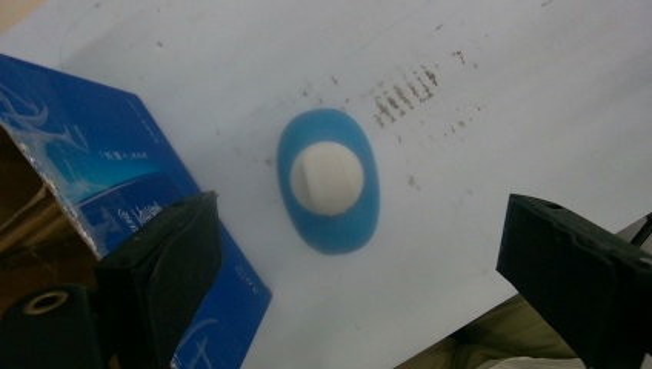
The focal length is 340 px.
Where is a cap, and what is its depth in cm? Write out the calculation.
Position in the image: (326, 179)
Edge pixels: (291, 178), (363, 178)
Span in pixels = 363 - 291 = 72 px
Real span ≈ 3.2 cm
Depth = focal length * real span / span in pixels = 340 * 3.2 / 72 = 15.1 cm
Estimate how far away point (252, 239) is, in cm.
34.4
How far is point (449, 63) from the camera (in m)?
0.326
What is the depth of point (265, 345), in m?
0.356
